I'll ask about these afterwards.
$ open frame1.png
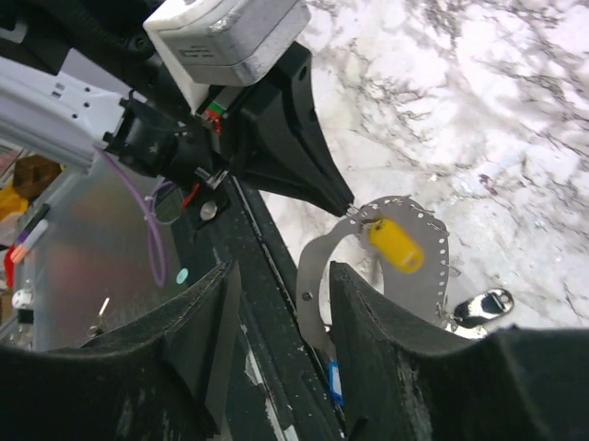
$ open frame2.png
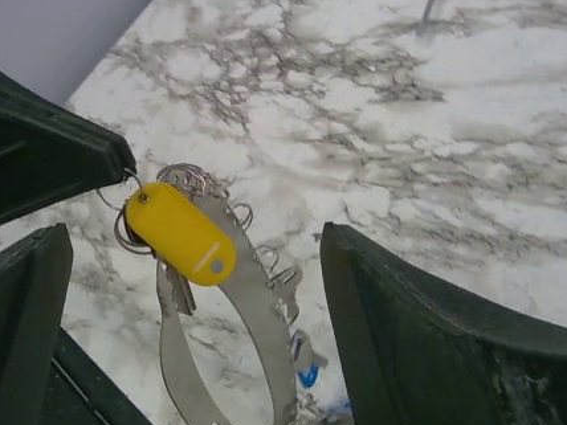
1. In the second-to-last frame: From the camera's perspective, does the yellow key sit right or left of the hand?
right
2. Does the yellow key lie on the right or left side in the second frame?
left
